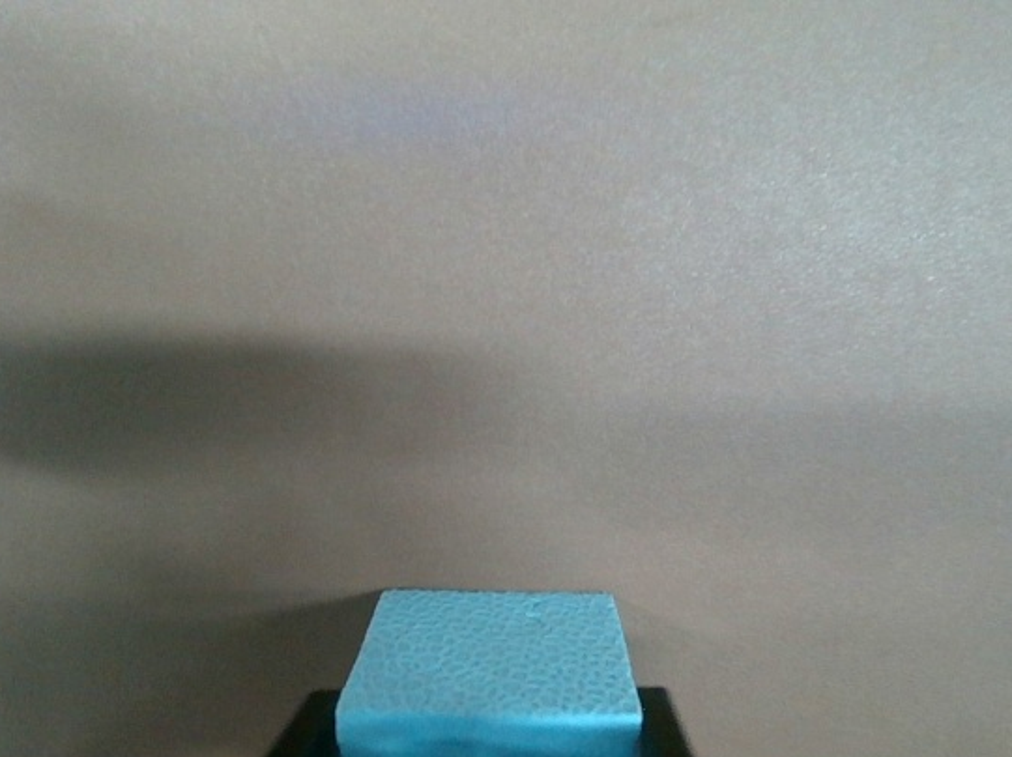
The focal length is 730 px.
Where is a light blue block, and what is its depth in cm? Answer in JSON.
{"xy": [489, 709], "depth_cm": 13.4}
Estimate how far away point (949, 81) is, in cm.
16.1
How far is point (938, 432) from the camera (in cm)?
17.8
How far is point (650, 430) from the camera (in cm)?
17.7
